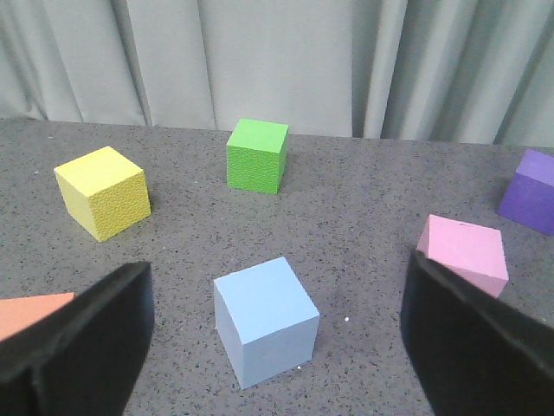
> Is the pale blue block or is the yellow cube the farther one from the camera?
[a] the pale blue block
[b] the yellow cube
[b] the yellow cube
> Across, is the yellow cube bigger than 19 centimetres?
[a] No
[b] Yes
[a] No
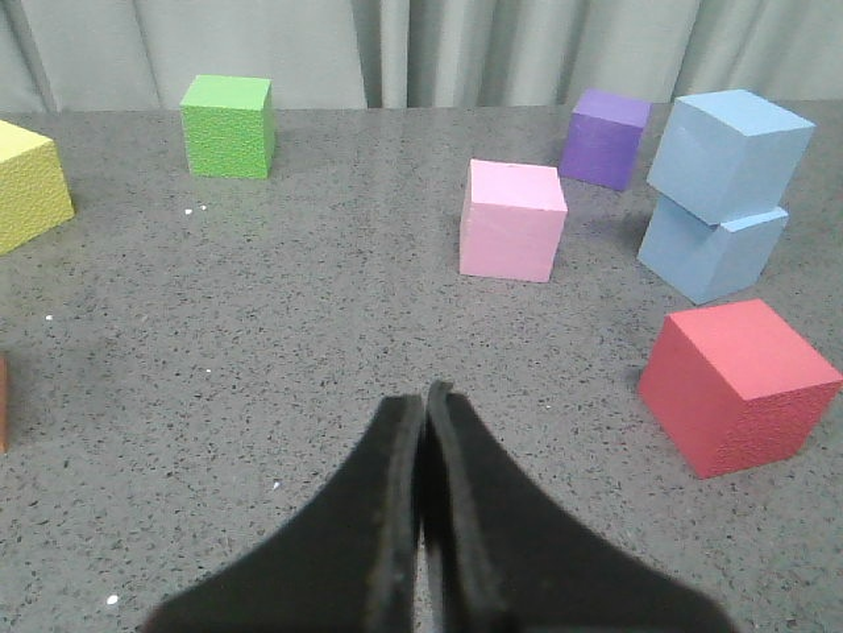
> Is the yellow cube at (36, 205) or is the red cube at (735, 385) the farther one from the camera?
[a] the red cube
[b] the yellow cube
[b] the yellow cube
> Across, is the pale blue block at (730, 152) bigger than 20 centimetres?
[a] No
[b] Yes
[a] No
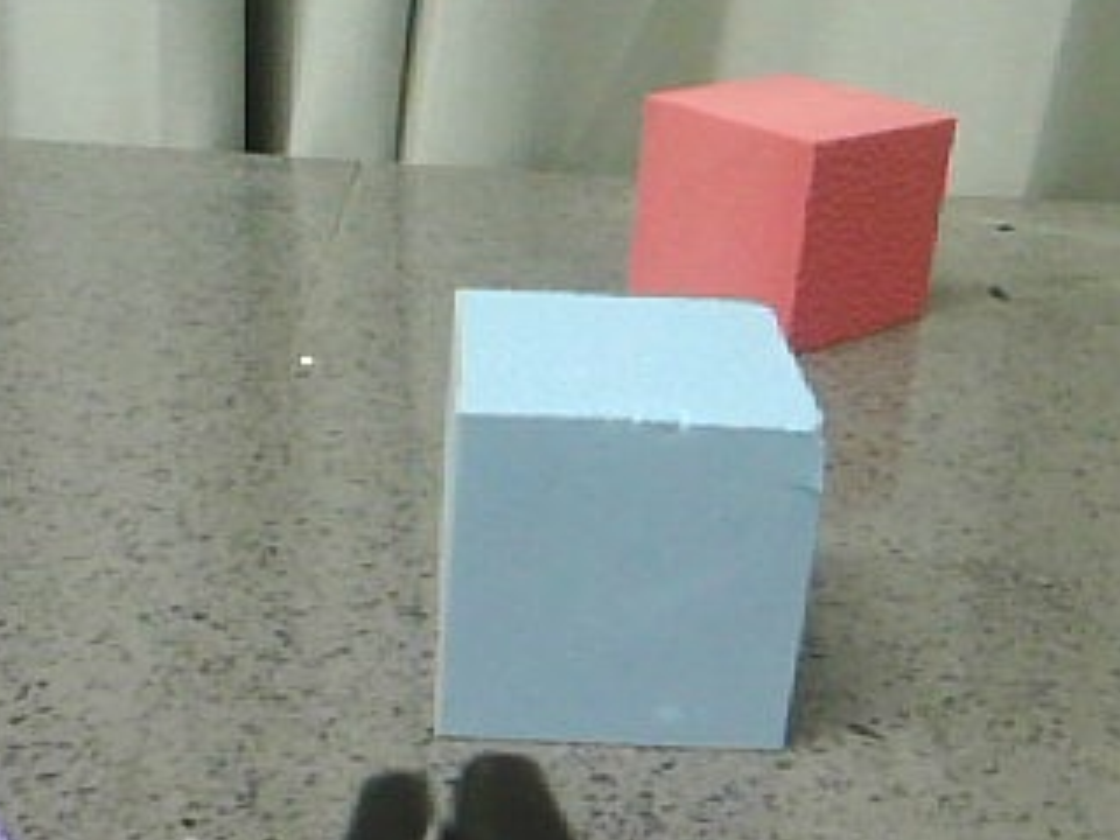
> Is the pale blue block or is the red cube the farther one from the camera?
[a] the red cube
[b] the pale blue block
[a] the red cube
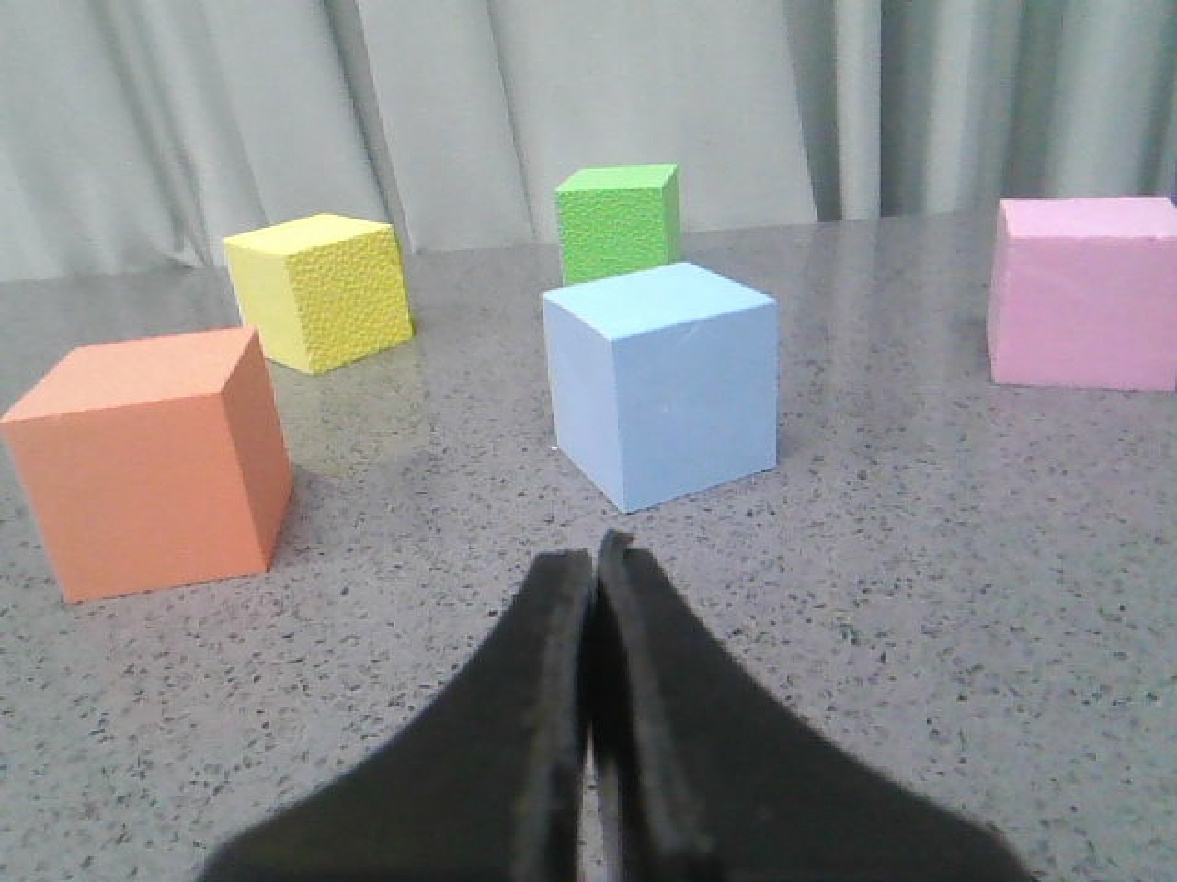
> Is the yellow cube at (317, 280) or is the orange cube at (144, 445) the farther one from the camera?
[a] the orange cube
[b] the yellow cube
[b] the yellow cube
